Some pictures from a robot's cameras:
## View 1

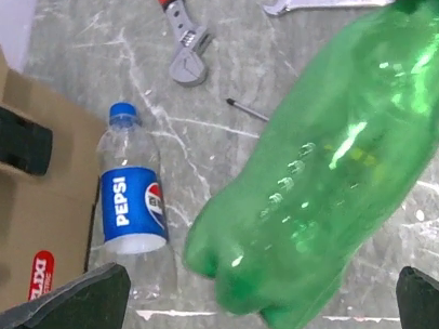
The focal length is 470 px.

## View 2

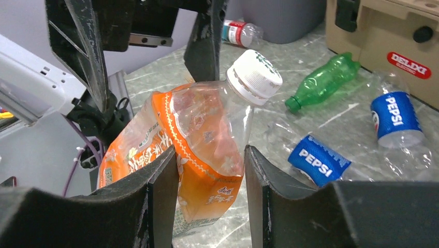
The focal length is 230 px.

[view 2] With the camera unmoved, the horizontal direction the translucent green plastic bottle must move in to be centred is left.
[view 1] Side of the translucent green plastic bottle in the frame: right.
